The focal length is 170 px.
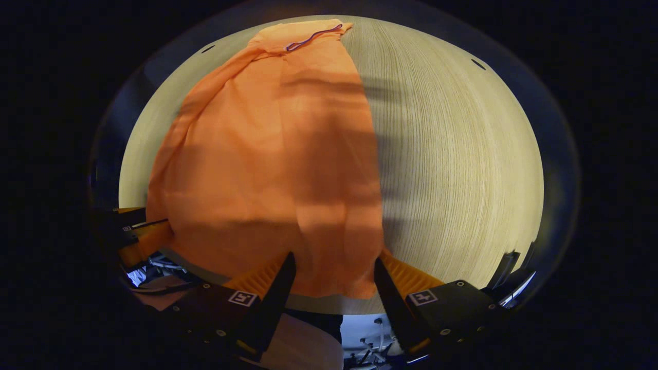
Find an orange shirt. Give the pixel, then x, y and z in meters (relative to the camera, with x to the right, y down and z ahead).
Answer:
[267,169], at (-0.053, -0.019, 0.134)

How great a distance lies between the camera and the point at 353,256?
0.126 metres

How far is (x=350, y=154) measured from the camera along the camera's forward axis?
134mm

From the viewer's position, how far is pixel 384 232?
13.2cm

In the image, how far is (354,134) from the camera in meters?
0.136

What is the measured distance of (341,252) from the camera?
12.9cm

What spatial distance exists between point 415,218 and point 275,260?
127 mm

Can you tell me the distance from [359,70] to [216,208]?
0.774 feet

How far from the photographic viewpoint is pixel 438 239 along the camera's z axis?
0.423ft

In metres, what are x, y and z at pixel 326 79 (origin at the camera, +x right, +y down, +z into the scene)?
(-0.003, -0.134, 0.142)

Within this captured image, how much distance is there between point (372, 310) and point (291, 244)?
12.5 centimetres

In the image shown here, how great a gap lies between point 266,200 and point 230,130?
0.304 feet

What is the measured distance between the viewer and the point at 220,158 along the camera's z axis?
13.6cm

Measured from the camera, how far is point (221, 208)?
132 mm

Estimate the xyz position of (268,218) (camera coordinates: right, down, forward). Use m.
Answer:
(-0.052, 0.028, 0.132)
